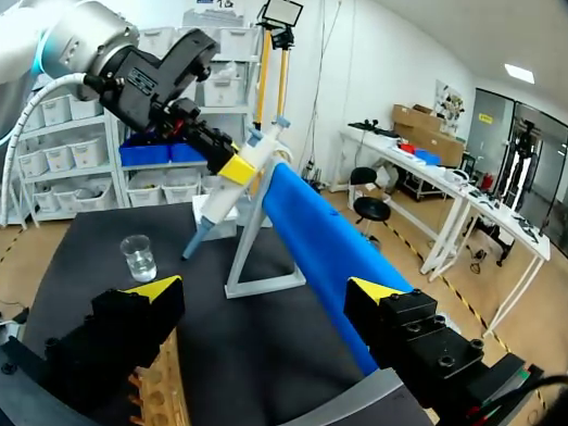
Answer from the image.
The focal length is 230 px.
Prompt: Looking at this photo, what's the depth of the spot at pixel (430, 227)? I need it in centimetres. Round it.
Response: 227 centimetres.

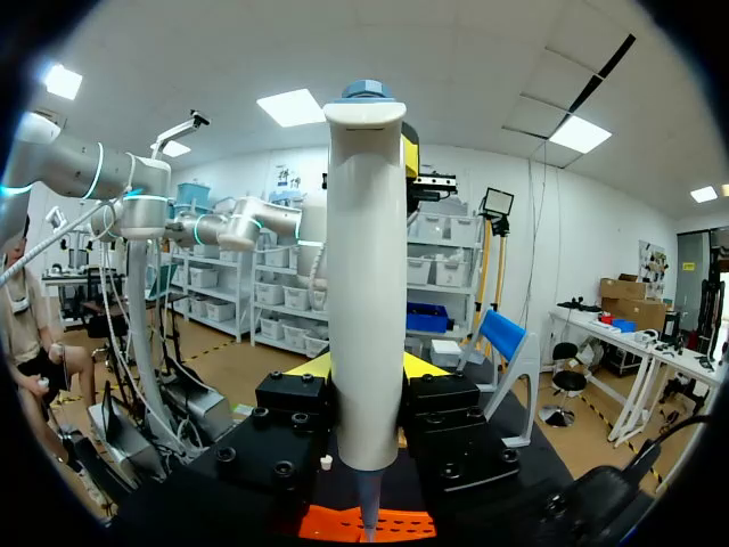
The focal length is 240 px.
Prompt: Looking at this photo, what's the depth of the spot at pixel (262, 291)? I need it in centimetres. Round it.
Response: 247 centimetres.

